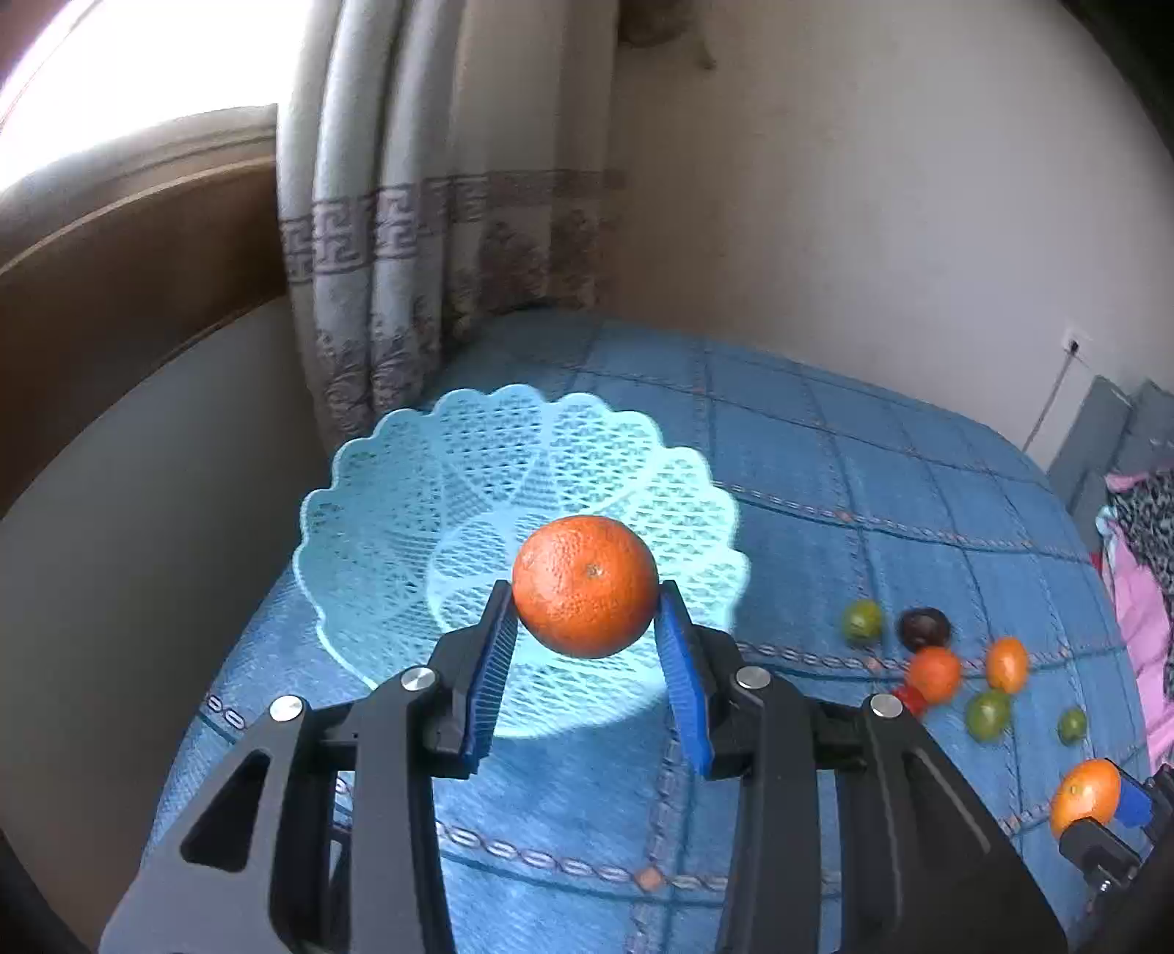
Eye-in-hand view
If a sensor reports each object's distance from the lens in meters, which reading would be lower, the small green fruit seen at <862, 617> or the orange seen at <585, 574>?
the orange
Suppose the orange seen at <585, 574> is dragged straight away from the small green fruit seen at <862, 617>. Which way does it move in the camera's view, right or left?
left
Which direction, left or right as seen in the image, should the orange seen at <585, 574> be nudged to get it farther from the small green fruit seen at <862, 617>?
left
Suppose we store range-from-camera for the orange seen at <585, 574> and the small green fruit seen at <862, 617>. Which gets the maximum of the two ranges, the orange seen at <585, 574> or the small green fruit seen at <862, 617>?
the small green fruit
